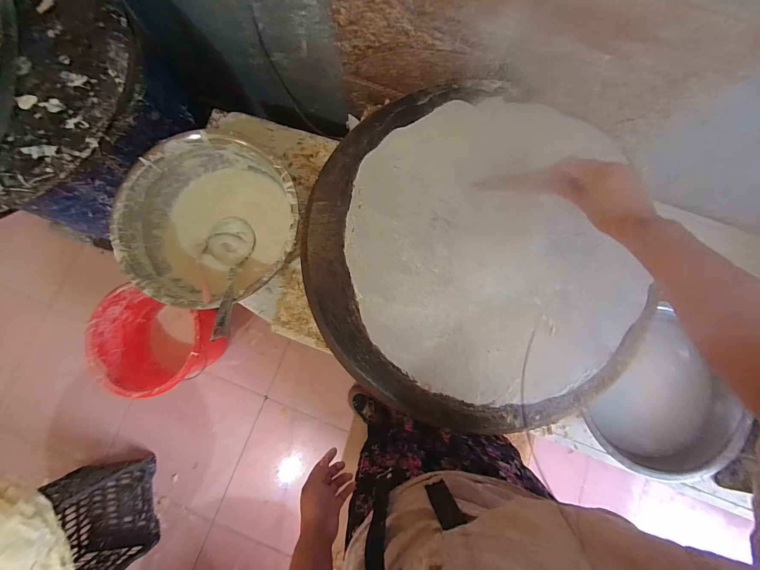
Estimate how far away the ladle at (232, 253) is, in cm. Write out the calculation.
Endpoints: (247, 222), (211, 340)
Physical size ≈ 26.6 cm
Size in the image = √((247 - 211)² + (340 - 222)²) = 123 px
Focal length ≈ 320 px
Depth = focal length · physical size / size in the image = 320 · 26.6 / 123 = 69.2 cm
